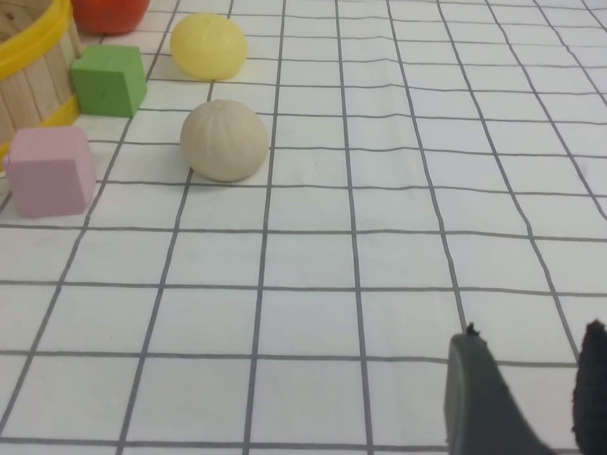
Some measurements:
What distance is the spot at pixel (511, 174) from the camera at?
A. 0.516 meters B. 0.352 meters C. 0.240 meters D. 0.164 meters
B
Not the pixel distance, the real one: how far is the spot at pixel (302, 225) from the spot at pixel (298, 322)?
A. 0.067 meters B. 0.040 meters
A
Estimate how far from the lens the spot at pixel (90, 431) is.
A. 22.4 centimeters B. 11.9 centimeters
A
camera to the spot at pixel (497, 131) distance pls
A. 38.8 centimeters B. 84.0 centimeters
A
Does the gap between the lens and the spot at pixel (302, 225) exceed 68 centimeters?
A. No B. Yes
A
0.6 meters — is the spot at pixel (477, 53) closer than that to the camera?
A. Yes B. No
A
